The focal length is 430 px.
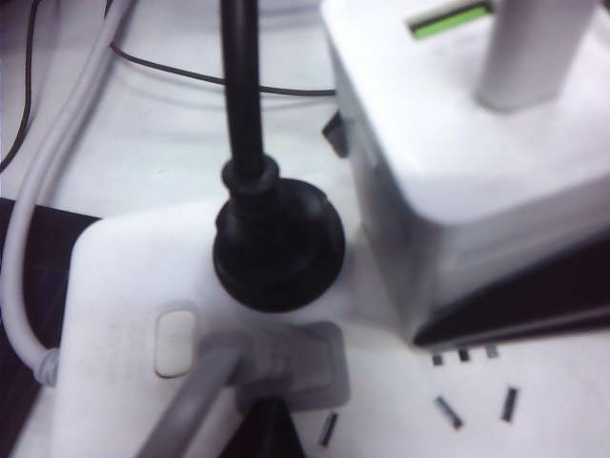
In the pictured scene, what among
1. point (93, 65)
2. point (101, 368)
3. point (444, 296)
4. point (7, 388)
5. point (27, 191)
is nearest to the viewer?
point (444, 296)

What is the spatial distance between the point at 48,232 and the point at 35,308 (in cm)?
3.5

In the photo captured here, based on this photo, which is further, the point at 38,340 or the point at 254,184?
the point at 38,340

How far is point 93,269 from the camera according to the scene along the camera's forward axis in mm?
135

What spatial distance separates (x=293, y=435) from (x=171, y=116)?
0.173m

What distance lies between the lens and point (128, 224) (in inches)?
5.53

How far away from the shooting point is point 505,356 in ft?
0.337

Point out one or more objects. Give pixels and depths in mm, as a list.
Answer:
- socket [124, 286]: 130 mm
- flat grey-white plug [291, 363]: 102 mm
- white charger [448, 162]: 51 mm
- black round plug [276, 243]: 101 mm

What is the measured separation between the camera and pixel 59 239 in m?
0.174

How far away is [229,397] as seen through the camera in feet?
0.352

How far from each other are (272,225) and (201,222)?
0.046 meters

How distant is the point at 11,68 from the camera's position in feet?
0.883

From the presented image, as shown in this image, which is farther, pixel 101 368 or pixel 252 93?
pixel 101 368

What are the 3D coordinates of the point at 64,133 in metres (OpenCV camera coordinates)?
(-0.122, -0.048, 0.214)

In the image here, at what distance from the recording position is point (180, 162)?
195 mm

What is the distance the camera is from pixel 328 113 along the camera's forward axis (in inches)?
7.52

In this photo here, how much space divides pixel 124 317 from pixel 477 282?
100 millimetres

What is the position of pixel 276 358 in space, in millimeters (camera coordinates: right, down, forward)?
(-8, 28, 96)
